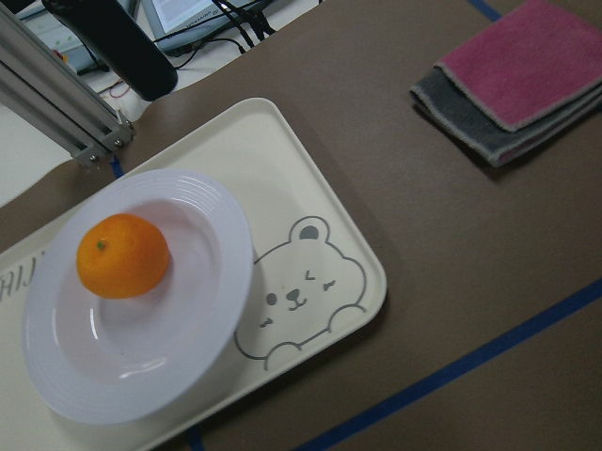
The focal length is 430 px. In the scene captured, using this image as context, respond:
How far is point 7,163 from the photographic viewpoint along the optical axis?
0.505m

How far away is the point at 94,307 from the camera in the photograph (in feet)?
1.241

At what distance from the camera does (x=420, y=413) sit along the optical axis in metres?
0.293

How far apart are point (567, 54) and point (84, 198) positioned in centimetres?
46.6

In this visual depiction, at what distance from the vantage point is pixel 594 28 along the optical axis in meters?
0.354

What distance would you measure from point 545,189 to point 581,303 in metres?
0.089

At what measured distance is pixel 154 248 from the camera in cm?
35.5

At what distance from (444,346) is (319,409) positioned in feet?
0.326

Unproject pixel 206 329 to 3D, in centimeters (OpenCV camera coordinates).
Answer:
(-7.2, 8.0, 32.8)

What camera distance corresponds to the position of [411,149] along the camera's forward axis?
37.2 centimetres

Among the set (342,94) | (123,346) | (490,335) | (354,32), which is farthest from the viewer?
(354,32)

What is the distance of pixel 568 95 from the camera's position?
0.338 meters

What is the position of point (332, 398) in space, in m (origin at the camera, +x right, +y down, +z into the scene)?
(0.022, 0.125, 0.310)

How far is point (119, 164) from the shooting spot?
1.494 ft

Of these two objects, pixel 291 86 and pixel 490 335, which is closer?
pixel 490 335

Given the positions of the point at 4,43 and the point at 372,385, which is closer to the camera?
the point at 372,385

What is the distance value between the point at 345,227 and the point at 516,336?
0.477ft

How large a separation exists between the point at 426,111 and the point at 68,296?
1.159 ft

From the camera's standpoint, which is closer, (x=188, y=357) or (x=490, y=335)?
(x=490, y=335)

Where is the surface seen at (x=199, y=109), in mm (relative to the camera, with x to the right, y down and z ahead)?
(-107, -122, 460)

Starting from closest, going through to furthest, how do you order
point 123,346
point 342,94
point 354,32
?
1. point 123,346
2. point 342,94
3. point 354,32

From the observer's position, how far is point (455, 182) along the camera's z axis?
1.145ft

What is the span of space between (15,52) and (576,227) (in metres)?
0.480
